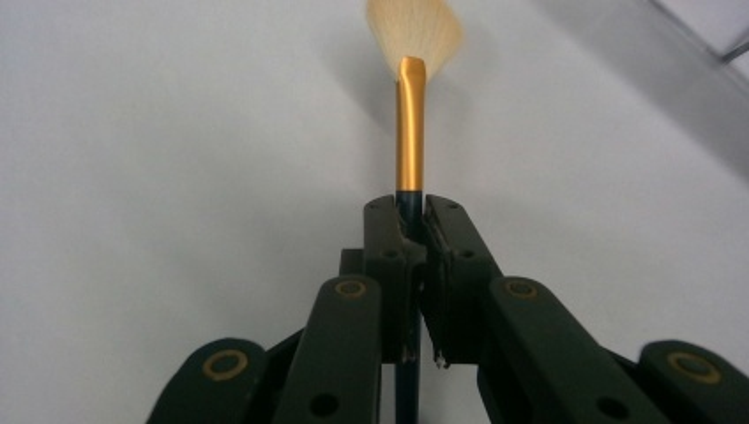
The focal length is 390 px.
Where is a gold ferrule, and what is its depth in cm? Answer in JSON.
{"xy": [412, 71], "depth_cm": 9.5}
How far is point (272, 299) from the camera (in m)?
0.128
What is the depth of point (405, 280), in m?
0.077
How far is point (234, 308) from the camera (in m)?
0.129
